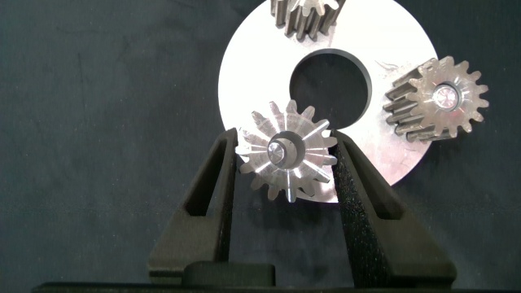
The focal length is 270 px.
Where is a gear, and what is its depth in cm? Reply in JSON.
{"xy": [435, 94], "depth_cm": 13.2}
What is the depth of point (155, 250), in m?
0.068
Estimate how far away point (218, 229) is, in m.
0.072
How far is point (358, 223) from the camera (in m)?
0.085
